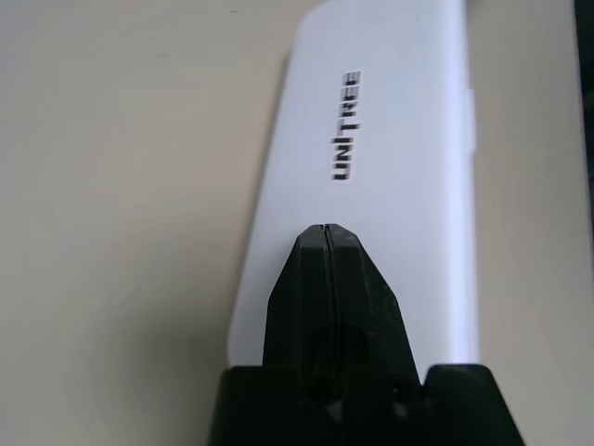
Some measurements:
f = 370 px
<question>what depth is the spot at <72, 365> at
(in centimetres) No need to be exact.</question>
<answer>15 centimetres</answer>
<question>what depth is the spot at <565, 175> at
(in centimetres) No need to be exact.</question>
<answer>20 centimetres</answer>
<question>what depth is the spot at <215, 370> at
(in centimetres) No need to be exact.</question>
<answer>15 centimetres</answer>
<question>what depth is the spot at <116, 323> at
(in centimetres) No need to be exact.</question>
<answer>16 centimetres</answer>
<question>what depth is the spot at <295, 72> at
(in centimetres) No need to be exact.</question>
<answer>18 centimetres</answer>
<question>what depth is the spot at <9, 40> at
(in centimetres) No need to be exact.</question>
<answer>21 centimetres</answer>
